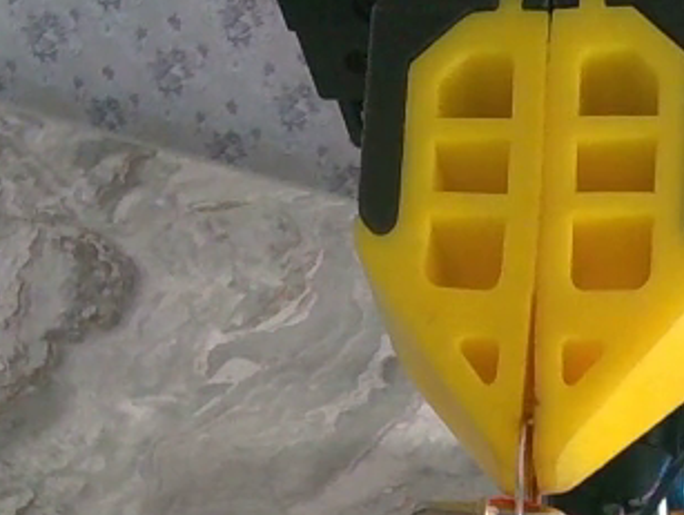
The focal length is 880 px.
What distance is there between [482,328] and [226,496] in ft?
1.36

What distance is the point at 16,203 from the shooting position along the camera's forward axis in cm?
68.1

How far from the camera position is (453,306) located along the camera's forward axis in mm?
113

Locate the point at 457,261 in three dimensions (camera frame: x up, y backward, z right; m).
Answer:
(-0.001, -0.121, 0.016)

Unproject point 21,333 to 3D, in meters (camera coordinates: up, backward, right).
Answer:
(-0.048, -0.574, -0.198)

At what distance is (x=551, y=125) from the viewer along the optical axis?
116mm

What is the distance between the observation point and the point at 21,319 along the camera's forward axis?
0.58 metres

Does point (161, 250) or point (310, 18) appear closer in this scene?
point (310, 18)

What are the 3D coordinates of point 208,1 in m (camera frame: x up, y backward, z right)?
(0.219, -0.782, -0.112)

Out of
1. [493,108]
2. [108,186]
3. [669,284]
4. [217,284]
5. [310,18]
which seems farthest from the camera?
[108,186]

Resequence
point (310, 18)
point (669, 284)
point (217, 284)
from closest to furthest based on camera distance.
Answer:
1. point (669, 284)
2. point (310, 18)
3. point (217, 284)

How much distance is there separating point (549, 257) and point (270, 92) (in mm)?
724

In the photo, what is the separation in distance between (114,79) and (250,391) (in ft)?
1.32

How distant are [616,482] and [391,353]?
0.18 m

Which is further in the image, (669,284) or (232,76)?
(232,76)

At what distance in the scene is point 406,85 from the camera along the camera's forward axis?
12.5cm

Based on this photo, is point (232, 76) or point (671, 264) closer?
point (671, 264)

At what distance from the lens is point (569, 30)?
0.12 meters

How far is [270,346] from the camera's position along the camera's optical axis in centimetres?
60.0

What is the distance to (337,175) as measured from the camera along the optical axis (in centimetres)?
84.5

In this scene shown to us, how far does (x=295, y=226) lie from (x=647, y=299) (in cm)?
61.7

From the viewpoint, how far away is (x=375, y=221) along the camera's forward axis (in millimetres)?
120

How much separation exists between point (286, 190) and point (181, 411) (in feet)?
0.87
